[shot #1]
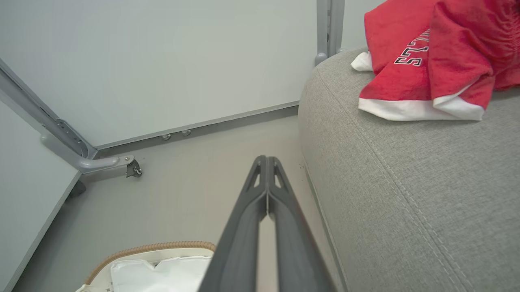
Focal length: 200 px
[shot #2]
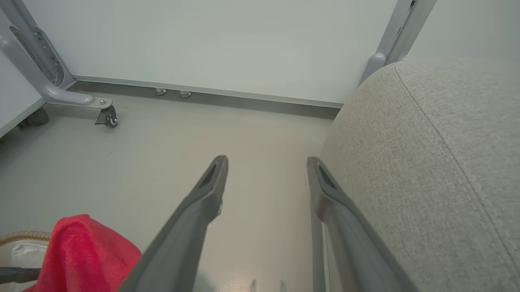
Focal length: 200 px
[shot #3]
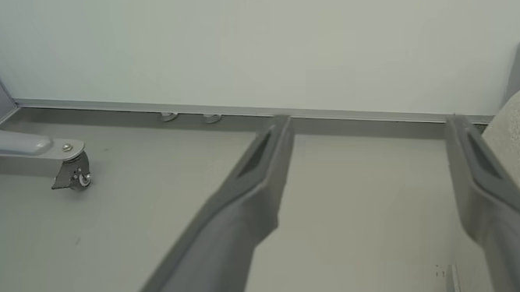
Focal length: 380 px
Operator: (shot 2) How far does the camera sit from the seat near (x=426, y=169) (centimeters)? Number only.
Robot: 15.8
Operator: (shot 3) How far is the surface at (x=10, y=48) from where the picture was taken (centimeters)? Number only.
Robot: 82.0
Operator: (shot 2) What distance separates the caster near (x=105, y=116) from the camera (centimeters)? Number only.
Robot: 60.7
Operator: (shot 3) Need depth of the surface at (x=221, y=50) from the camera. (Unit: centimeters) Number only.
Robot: 68.1
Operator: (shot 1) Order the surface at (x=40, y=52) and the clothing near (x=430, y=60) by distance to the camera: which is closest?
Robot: clothing near (x=430, y=60)
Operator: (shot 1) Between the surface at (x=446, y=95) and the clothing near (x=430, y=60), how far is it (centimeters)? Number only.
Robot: 3.8
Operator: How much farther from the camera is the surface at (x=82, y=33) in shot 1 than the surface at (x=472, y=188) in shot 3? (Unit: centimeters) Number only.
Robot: 47.4
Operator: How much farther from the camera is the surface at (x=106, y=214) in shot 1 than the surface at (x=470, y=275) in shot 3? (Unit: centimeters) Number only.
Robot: 38.9
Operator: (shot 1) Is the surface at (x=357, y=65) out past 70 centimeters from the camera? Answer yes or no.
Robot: no
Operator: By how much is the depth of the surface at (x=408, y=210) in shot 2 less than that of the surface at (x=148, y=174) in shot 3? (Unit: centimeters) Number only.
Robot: 63.8
